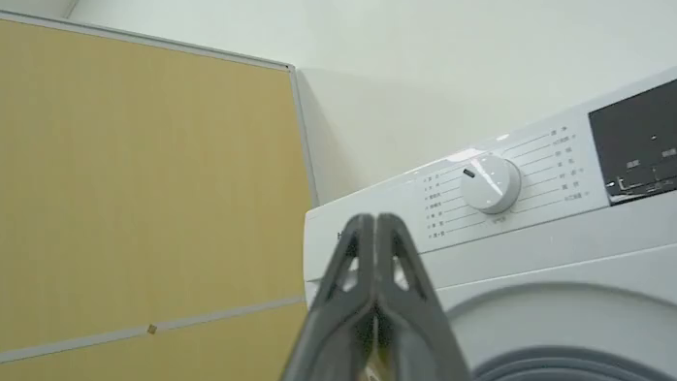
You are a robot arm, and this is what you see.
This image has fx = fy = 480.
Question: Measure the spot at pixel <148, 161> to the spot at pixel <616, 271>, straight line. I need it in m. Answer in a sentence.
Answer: The straight-line distance between the spot at pixel <148, 161> and the spot at pixel <616, 271> is 0.799 metres.

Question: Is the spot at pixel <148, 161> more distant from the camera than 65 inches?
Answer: nope

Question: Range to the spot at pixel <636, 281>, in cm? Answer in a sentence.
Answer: The spot at pixel <636, 281> is at a depth of 35.4 centimetres.

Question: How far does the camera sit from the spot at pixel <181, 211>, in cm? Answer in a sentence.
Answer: From the lens, the spot at pixel <181, 211> is about 90.6 centimetres away.

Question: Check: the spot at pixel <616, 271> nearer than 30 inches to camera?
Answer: yep

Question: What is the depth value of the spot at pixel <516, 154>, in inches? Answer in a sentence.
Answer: The z-distance from the camera to the spot at pixel <516, 154> is 17.2 inches.

